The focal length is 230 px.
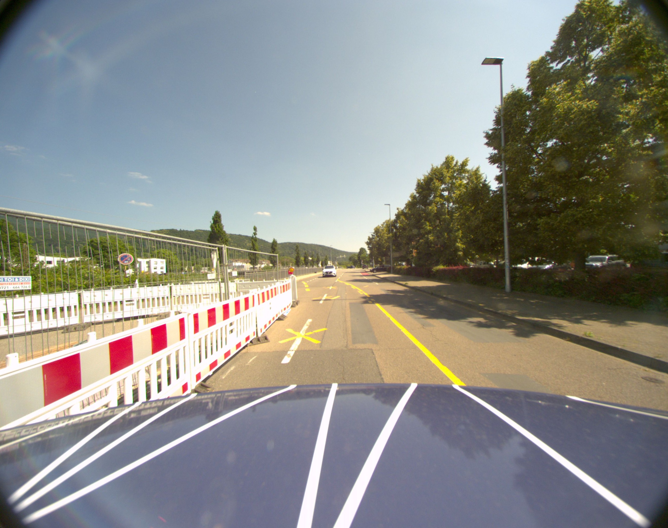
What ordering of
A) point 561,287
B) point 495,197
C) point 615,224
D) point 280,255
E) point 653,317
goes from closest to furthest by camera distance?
point 653,317, point 615,224, point 561,287, point 495,197, point 280,255

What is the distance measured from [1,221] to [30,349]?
9550 cm

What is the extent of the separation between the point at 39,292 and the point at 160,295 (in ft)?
26.7

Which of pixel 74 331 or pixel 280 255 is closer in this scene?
pixel 74 331

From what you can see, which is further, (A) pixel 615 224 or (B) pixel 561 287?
(B) pixel 561 287

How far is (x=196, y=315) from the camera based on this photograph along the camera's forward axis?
8.61 m

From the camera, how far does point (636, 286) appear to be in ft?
19.9

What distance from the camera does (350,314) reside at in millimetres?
7954

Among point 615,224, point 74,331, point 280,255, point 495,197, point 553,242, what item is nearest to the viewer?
point 74,331

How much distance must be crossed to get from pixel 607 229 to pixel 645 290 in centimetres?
201

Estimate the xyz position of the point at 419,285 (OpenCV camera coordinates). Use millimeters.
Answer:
(5841, 1300, 16347)

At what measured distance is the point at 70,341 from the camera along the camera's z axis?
596 centimetres

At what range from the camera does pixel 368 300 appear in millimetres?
10824

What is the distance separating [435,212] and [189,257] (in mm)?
20220

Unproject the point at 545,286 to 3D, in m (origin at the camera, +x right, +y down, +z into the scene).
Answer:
(7.78, 0.73, 8.66)

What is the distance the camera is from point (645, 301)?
589 cm

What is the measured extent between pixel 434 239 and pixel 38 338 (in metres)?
21.9

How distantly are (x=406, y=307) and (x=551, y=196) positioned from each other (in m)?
5.87

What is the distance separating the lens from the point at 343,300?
11.2 metres

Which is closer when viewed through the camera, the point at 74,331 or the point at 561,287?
the point at 74,331

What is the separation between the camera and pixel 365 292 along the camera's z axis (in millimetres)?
13873

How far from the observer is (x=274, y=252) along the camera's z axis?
106 ft

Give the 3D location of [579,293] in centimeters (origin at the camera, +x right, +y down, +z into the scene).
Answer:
(790, 88, 760)
